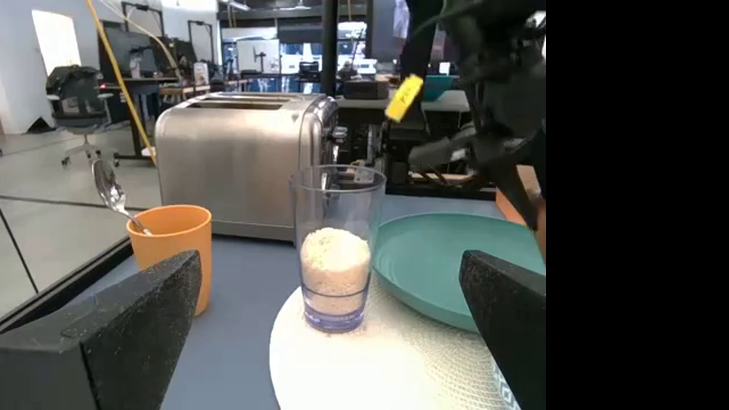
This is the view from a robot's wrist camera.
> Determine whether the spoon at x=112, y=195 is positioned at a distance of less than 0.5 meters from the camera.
yes
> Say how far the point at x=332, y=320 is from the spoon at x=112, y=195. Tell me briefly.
Just about 0.244 meters.
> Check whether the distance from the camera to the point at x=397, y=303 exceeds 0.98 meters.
no
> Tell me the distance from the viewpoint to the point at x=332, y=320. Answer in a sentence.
I'd estimate 0.354 meters.
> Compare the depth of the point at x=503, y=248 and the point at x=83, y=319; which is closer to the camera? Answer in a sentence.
It looks like the point at x=83, y=319 is nearer.
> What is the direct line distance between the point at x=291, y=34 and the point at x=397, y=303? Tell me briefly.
4.622 meters
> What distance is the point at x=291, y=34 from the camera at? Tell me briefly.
About 4.478 meters.
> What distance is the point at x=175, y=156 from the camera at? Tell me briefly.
Depth: 0.541 meters.
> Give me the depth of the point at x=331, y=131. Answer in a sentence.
Its depth is about 0.603 meters.
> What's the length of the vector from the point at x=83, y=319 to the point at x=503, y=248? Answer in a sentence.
It's about 0.530 meters.
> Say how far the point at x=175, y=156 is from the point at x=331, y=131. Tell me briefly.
About 0.249 meters.
